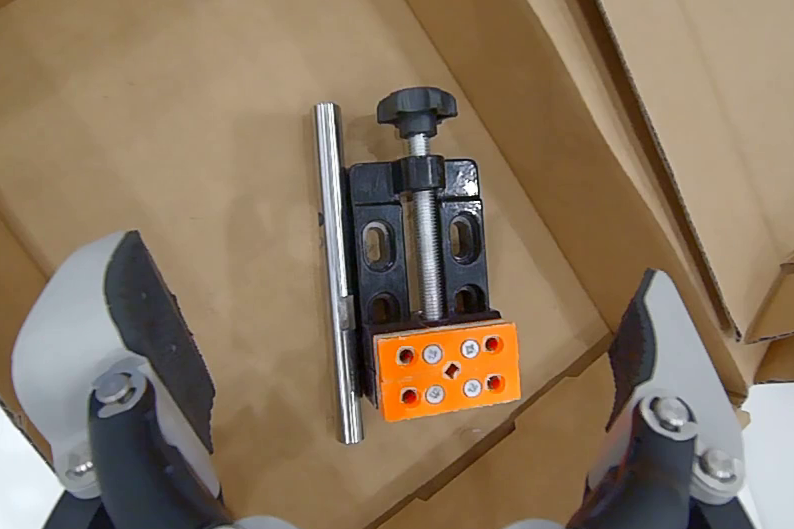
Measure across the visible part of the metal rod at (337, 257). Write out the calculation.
Real size ~ 15.0 cm
Edge pixels: (325, 102), (353, 444)
Size in the image = sqrt((353 - 325)**2 + (444 - 102)**2) = 343 px
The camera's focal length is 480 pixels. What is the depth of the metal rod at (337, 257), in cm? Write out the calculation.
Distance from the camera = focal length * real size / size in the image = 480 * 15.0 / 343 = 21.0 cm
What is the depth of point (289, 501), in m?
0.220
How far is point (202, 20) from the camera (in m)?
0.208
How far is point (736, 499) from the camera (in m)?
0.078
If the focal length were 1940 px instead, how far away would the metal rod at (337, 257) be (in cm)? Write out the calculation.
Distance from the camera = focal length * real size / size in the image = 1940 * 15.0 / 343 = 84.8 cm
